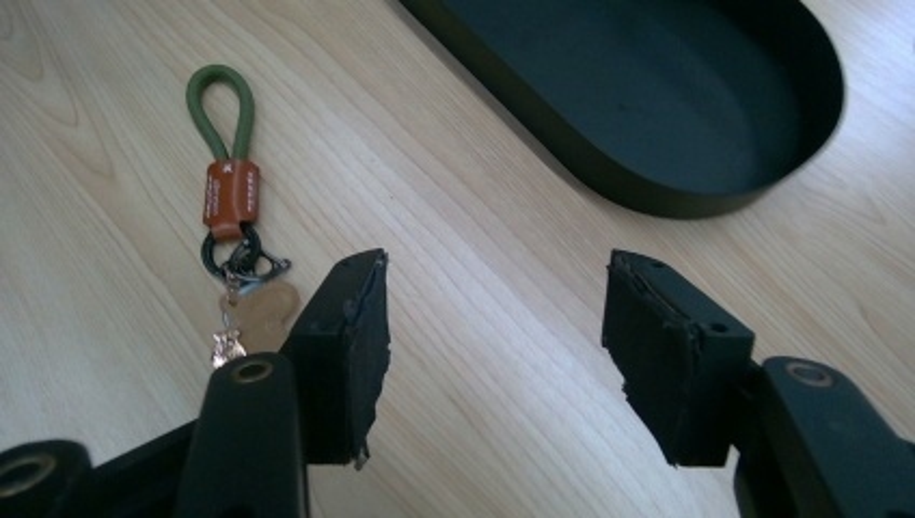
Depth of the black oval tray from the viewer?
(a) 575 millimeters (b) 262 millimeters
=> (b)
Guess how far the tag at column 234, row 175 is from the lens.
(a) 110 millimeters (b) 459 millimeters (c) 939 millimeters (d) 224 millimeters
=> (d)
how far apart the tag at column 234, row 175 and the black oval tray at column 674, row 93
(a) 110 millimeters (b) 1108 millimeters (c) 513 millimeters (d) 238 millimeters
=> (d)
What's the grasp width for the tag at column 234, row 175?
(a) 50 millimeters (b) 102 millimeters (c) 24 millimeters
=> (c)
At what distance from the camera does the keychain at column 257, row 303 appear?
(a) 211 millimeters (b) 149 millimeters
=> (a)
